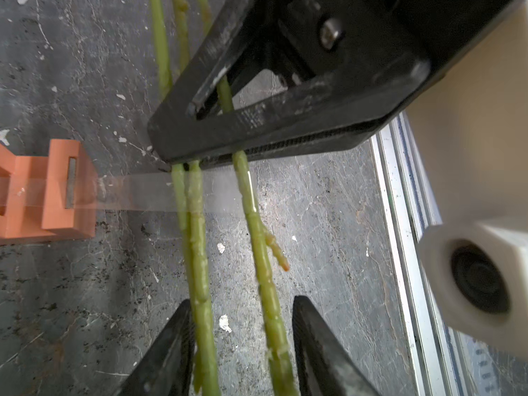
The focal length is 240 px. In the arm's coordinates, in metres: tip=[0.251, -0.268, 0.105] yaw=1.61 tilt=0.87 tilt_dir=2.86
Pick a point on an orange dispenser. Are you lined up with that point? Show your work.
Orange dispenser: pixel (0, 164)
Where the gripper would land if lowered vertically: (244, 314)
Gap right in the picture ~ -0.114 m
Gap up in the picture ~ 0.064 m
Picture right, in the arm's axes = (cos(yaw), sin(yaw)) = (cos(1.61), sin(1.61)) = (-0.039, 0.999)
Picture up, in the arm's axes = (-sin(yaw), cos(yaw)) = (-0.999, -0.039)
Move = gap right * picture right + gap up * picture up = -0.114 * (-0.039, 0.999) + 0.064 * (-0.999, -0.039) = (-0.059, -0.116) m
New position = tip + move = (0.251, -0.268) + (-0.059, -0.116) = (0.192, -0.384) m
Length of the move = sqrt((-0.059)**2 + (-0.116)**2) = 0.130 m
Lined up (within 0.02 m)? 0.130 >= 0.02, so no
